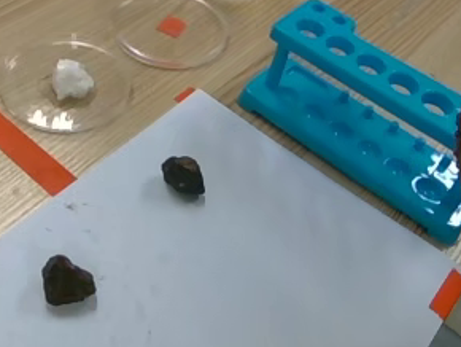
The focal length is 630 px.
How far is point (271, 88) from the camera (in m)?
0.428
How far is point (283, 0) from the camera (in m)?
0.542
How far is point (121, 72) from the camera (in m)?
0.456
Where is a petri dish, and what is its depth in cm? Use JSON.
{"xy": [24, 78], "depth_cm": 44.1}
